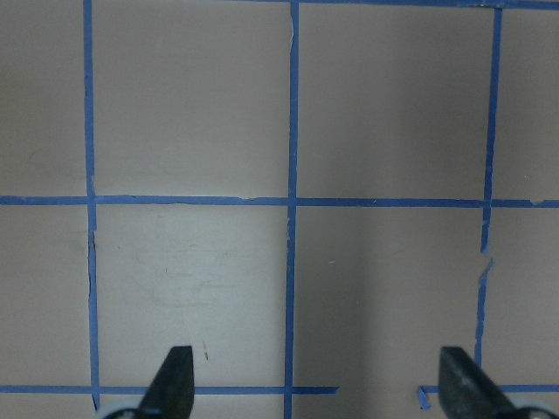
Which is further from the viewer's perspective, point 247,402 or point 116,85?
point 247,402

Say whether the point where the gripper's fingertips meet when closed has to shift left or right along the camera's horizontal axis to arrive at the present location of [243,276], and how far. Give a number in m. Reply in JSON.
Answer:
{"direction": "left", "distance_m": 0.060}

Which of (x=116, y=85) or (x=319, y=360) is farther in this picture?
(x=319, y=360)

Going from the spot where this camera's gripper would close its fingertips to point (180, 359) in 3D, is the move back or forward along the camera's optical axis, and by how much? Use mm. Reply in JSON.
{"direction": "back", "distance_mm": 26}

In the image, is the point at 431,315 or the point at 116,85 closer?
the point at 116,85

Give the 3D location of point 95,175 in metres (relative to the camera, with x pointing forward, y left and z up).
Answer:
(0.484, 0.222, 0.043)

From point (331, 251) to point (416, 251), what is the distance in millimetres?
105

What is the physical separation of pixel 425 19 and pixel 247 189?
0.960 feet

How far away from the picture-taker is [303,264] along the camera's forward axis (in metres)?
0.499

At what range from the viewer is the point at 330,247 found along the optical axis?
0.499 metres

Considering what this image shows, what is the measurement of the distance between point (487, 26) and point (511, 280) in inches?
12.30

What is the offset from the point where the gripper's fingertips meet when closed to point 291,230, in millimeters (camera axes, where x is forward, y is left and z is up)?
(335, 1, 34)

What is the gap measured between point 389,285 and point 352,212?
103 mm

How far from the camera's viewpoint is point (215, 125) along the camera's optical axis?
483mm

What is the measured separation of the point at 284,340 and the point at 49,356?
29.1 centimetres

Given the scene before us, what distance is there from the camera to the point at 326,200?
494 mm

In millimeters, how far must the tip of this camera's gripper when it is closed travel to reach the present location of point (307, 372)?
379

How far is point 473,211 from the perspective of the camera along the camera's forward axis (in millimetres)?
500

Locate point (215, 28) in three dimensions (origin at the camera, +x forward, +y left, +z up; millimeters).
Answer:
(474, 78, 214)

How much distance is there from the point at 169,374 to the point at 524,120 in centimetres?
52.1

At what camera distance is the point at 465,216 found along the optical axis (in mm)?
500

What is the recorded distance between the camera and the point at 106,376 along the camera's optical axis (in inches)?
19.81

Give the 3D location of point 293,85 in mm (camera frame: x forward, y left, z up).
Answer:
(482, -13, 150)

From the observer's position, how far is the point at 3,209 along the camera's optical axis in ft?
1.586

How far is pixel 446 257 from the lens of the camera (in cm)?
50.4
